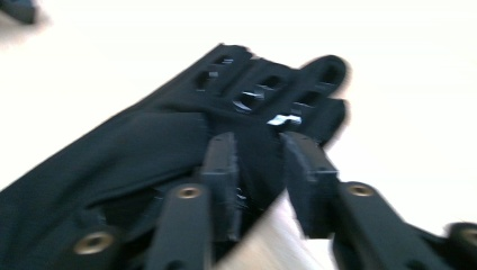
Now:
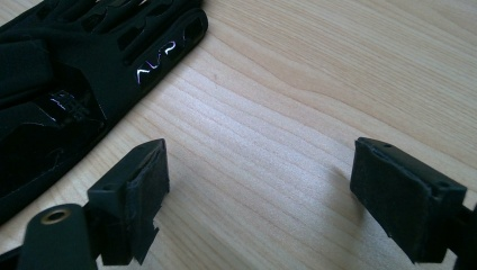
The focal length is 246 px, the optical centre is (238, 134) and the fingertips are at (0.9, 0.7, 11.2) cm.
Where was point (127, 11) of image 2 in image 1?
[276, 94]
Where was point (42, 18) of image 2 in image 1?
[200, 88]
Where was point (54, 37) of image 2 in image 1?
[214, 113]
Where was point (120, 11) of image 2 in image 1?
[273, 95]
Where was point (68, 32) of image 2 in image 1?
[225, 109]
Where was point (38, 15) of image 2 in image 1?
[197, 83]
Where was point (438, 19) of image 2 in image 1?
out of view
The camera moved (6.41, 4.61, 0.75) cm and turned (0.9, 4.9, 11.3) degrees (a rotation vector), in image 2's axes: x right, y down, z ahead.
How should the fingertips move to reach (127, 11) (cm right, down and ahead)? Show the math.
In image 1: (276, 94)
Lens distortion: small
Corrected for the turn = (276, 94) rotated by (-0.9, -4.9, -11.3) degrees = (247, 94)
Parallax in x = 247 - 127 = 120 px
Pixels from centre = 247 - 238 = 9 px
Depth = (focal length * move right - pixels from centre * move ahead) / parallax = (246 * 6.41 - 9 * 0.75) / 120 = (1576.86 - 6.75) / 120 = 1570.11 / 120 = 13.1 cm
Right of the camera = (x - centre x) * depth / focal length = (127 - 238) * 13.1 / 246 = -5.9 cm
Down from the camera = (y - centre y) * depth / focal length = (11 - 134) * 13.1 / 246 = -6.5 cm
From the fingertips = (right, down, depth) - fingertips = (-5.9, -6.5, 13.1) - (0.9, 0.7, 11.2) = (-6.8, -7.2, 1.9) cm
Between the fingers? no
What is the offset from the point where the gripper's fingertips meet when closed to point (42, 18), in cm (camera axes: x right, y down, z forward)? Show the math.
In image 1: (200, 88)
Lens distortion: small
Corrected for the turn = (200, 88) rotated by (-0.9, -4.9, -11.3) degrees = (170, 102)
Parallax in x = 170 - 42 = 128 px
Pixels from centre = 170 - 238 = -68 px
Depth = (focal length * move right - pixels from centre * move ahead) / parallax = (246 * 6.41 - (-68) * 0.75) / 128 = (1576.86 - (-51)) / 128 = 1627.86 / 128 = 12.7 cm
Right of the camera = (x - centre x) * depth / focal length = (42 - 238) * 12.7 / 246 = -10.1 cm
Down from the camera = (y - centre y) * depth / focal length = (18 - 134) * 12.7 / 246 = -6.0 cm
From the fingertips = (right, down, depth) - fingertips = (-10.1, -6.0, 12.7) - (0.9, 0.7, 11.2) = (-11.0, -6.7, 1.5) cm
Between the fingers? no
